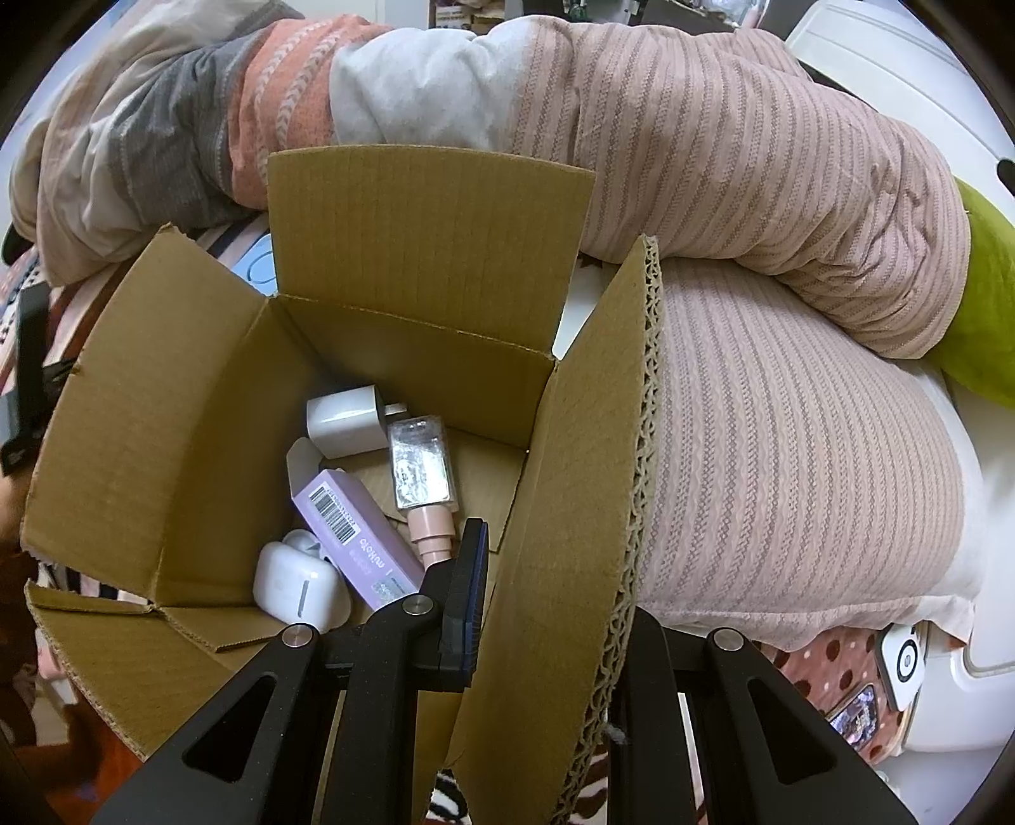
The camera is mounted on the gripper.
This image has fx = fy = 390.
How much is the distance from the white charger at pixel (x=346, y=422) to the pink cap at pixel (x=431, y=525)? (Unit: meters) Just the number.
0.073
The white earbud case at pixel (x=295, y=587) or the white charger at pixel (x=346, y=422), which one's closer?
white earbud case
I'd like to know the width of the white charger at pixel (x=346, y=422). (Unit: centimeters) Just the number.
3.7
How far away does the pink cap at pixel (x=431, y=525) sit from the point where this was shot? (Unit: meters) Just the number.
0.206
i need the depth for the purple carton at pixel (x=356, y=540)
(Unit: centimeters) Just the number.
18.2
